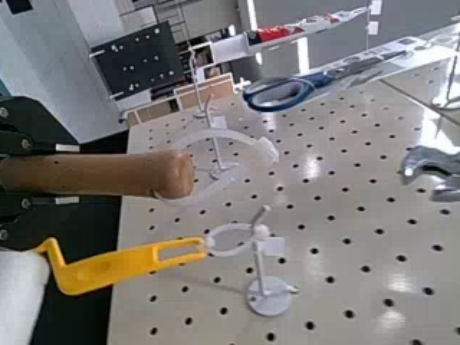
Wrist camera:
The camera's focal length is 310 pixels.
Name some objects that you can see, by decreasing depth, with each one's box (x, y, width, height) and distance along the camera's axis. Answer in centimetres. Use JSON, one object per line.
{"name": "black pegboard panel", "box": [91, 22, 93, 77], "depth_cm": 393.7}
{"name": "red white tube", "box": [211, 7, 157, 56], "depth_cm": 44.9}
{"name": "white plastic holder", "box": [204, 95, 36, 85], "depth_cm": 37.6}
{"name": "blue scissors", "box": [243, 50, 164, 62], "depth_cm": 31.8}
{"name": "white plastic holder", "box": [206, 206, 93, 110], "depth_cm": 24.1}
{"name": "yellow paint roller", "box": [33, 237, 174, 59], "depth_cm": 19.1}

